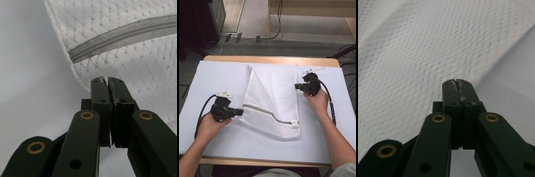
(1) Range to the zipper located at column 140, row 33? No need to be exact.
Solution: 14 cm
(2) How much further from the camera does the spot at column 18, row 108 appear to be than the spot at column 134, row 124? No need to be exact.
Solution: 6 cm
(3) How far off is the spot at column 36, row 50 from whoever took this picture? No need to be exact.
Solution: 15 cm
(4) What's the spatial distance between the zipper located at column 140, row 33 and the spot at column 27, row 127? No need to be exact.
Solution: 12 cm
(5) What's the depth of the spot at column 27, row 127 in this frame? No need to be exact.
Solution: 12 cm
